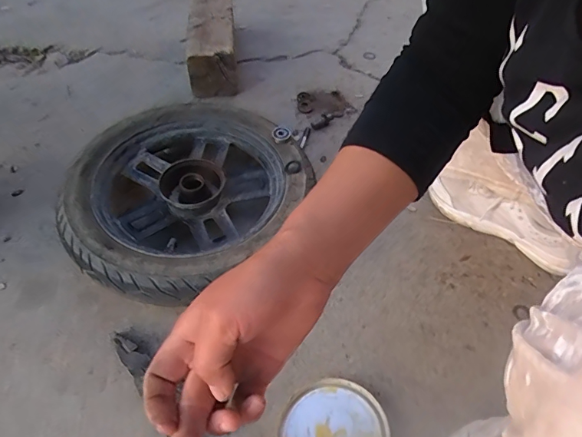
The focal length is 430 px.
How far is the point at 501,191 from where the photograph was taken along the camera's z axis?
0.598 meters

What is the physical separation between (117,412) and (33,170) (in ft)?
1.428

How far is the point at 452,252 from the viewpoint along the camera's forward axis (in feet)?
2.146

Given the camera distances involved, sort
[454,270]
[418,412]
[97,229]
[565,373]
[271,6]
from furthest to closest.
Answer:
[271,6] → [454,270] → [97,229] → [418,412] → [565,373]

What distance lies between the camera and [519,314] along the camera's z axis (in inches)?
23.12

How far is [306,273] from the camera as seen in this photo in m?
0.287

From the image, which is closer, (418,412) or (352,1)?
(418,412)

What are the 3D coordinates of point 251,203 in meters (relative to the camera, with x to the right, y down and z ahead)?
(-0.058, -0.022, 0.657)

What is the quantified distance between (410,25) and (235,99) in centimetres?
49.6

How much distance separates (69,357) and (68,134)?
0.415m

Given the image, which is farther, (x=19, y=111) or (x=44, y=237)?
(x=19, y=111)

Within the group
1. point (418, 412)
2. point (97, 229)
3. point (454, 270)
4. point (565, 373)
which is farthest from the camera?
point (454, 270)

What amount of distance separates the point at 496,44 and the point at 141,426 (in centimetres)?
51.3

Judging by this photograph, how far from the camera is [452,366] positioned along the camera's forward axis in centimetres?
53.8

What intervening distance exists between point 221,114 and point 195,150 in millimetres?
73

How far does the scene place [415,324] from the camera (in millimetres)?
575

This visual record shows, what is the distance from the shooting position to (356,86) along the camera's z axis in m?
0.904

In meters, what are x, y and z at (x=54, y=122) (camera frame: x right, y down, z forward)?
(-0.419, -0.170, 0.803)

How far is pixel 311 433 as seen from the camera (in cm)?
48.0

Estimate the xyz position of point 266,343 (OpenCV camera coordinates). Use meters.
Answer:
(-0.016, 0.084, 0.294)

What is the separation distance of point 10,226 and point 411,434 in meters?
0.618

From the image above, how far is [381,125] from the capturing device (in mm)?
357

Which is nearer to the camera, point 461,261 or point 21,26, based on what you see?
point 461,261
